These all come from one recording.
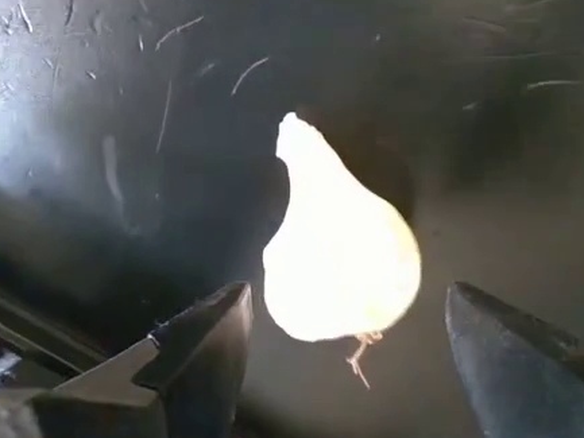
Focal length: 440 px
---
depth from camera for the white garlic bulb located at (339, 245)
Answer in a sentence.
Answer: The camera is separated from the white garlic bulb located at (339, 245) by 4.5 inches.
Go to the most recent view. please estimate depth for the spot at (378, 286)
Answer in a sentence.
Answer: Looking through the camera, the spot at (378, 286) is about 4.4 inches away.
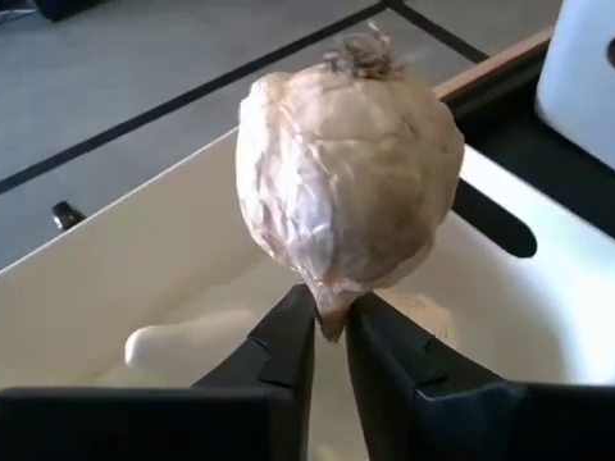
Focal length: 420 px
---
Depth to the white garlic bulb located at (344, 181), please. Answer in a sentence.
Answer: Measured from the camera, the white garlic bulb located at (344, 181) is 2.9 inches away.
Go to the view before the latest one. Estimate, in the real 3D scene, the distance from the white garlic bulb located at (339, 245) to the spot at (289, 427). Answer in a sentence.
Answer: The spot at (289, 427) lies at a distance from the white garlic bulb located at (339, 245) of about 4.3 inches.
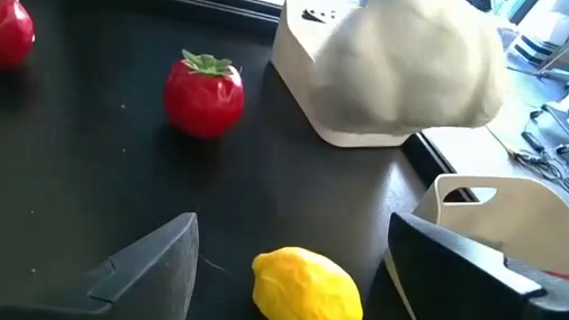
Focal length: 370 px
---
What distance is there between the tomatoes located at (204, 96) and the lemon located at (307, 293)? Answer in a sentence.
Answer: As the crow flies, the tomatoes located at (204, 96) to the lemon located at (307, 293) is 6.4 inches.
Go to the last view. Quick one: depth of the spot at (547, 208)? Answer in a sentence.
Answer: The range from the camera to the spot at (547, 208) is 12.1 inches.
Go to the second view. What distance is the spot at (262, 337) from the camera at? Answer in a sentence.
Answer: The z-distance from the camera to the spot at (262, 337) is 2.9 inches.
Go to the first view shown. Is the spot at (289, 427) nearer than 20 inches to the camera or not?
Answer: yes
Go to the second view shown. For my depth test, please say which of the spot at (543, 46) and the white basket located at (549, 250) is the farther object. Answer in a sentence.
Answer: Comparing the white basket located at (549, 250) and the spot at (543, 46), the more distant object is the spot at (543, 46).
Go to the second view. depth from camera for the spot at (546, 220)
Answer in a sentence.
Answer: Looking through the camera, the spot at (546, 220) is about 4.8 inches away.
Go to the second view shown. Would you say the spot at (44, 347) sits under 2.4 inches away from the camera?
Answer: no
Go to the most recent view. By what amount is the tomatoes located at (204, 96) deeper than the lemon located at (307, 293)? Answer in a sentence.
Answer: Behind the lemon located at (307, 293), at a greater camera distance, sits the tomatoes located at (204, 96), by 3.2 inches.
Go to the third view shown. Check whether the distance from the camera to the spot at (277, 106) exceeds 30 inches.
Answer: no
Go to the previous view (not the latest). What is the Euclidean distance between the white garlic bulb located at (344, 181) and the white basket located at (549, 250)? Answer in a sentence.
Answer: Measured point to point, the white garlic bulb located at (344, 181) and the white basket located at (549, 250) are 3.5 inches apart.
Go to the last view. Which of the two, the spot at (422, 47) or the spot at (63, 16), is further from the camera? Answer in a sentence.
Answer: Of the spot at (422, 47) and the spot at (63, 16), the one with the larger depth is the spot at (63, 16).
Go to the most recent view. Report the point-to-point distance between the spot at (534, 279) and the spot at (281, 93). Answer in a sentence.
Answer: The spot at (534, 279) and the spot at (281, 93) sit about 14.6 inches from each other.
